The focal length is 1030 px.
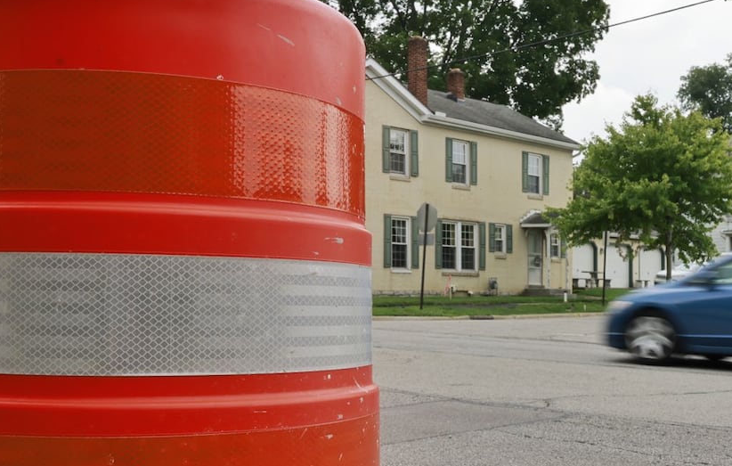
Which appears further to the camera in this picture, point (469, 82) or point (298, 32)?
point (469, 82)

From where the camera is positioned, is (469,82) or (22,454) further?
(469,82)

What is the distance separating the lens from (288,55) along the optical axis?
65.6 inches

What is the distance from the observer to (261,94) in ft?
5.32

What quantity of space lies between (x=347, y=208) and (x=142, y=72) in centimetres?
42

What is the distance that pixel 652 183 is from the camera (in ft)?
108

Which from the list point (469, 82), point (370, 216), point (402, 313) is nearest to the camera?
point (402, 313)

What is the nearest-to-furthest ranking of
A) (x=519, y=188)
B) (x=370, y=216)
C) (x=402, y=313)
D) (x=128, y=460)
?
(x=128, y=460) < (x=402, y=313) < (x=370, y=216) < (x=519, y=188)

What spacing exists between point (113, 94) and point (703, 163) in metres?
34.1

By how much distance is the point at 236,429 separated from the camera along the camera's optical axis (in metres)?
1.53

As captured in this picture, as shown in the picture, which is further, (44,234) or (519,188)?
(519,188)

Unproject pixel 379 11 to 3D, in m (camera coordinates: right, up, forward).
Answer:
(0.74, 10.86, 51.11)

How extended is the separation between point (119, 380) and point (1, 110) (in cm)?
45

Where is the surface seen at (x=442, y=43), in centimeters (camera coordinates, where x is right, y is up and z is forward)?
(376, 925, 5052)

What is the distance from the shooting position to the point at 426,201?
3517 centimetres

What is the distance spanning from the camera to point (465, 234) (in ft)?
123

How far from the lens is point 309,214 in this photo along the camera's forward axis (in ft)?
5.50

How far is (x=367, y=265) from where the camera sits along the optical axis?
1841 mm

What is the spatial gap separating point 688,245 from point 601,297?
3.96 metres

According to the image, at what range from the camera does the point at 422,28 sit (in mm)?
49941

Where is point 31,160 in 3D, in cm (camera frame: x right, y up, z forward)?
(-49, 10, 157)

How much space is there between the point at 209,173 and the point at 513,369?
31.4ft

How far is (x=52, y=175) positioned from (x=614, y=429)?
595 cm
